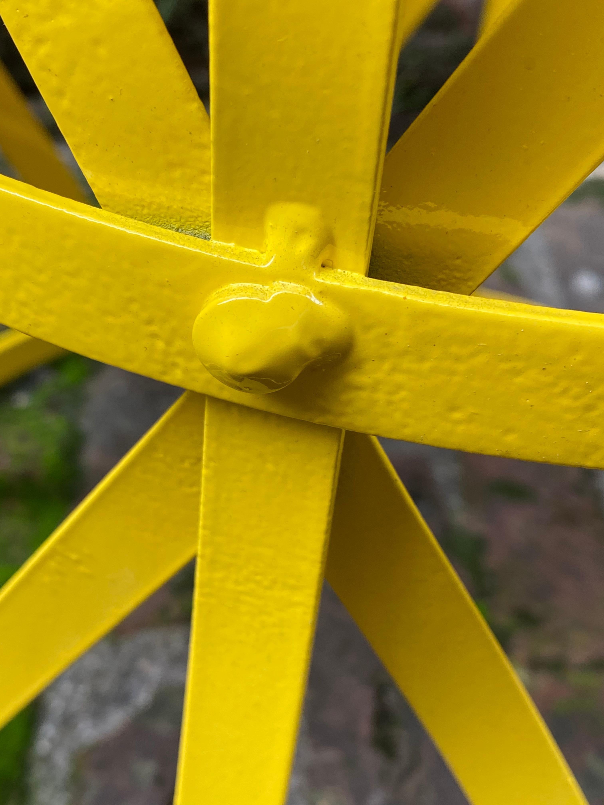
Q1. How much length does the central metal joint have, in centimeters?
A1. about 2.5 cm

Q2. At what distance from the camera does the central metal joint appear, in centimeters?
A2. about 14.0 cm

